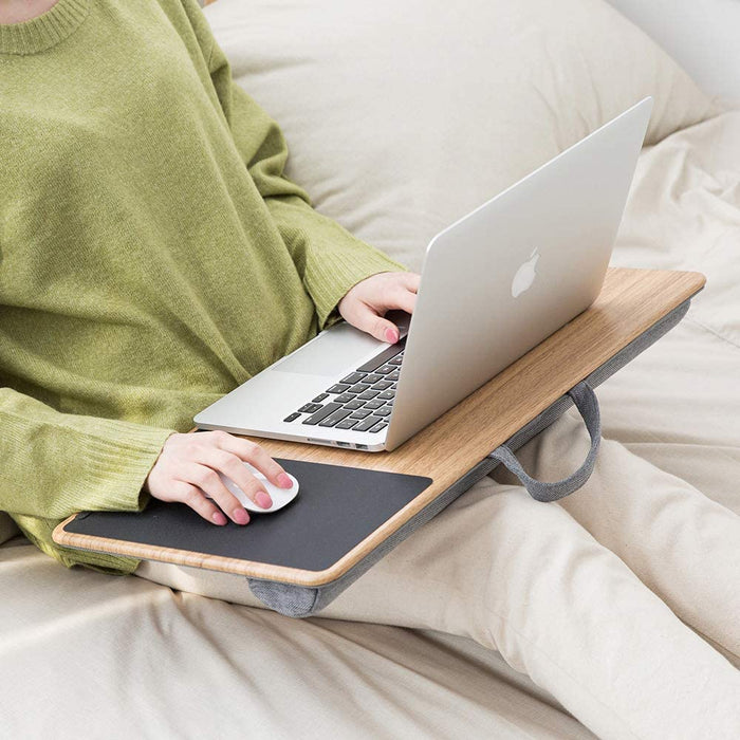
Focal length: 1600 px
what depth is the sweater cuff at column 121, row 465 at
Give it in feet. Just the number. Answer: 5.2
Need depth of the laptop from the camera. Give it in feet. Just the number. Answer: 4.9
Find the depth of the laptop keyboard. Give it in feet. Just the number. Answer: 5.4
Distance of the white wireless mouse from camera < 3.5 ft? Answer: nope
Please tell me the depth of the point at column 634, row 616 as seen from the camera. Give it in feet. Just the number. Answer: 4.9
